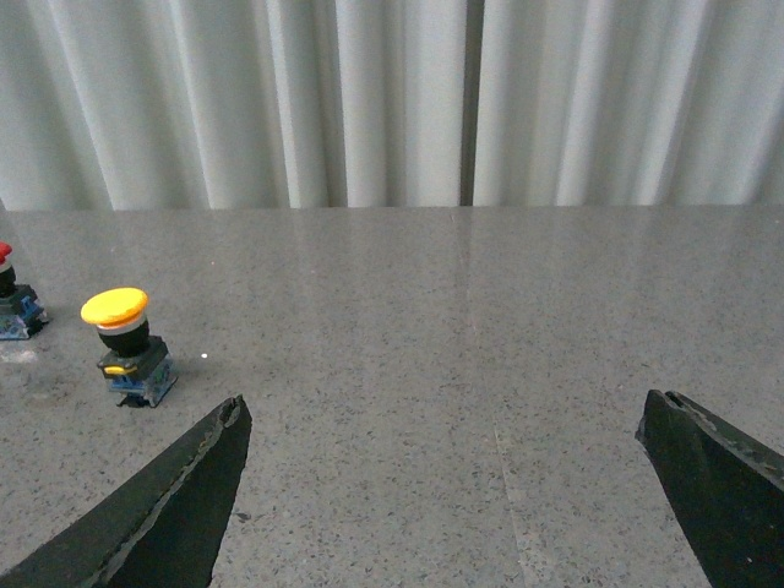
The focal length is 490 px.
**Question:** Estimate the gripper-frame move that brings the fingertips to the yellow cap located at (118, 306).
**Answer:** Left 18.3 centimeters, down 8.9 centimeters and forward 18.9 centimeters

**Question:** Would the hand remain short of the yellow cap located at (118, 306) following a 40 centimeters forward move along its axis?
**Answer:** No

